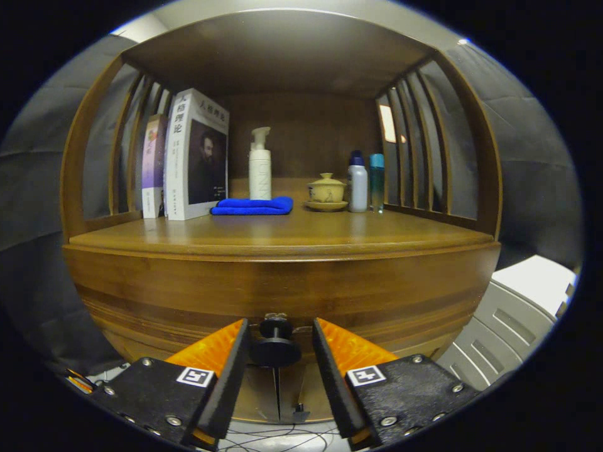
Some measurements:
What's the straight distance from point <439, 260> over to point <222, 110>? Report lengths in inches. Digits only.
19.3
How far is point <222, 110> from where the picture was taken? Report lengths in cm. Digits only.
36.5
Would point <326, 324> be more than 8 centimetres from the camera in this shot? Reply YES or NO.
YES
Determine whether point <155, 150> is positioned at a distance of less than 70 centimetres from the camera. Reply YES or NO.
YES
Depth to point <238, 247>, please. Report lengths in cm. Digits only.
14.5
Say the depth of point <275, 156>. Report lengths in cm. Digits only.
48.0
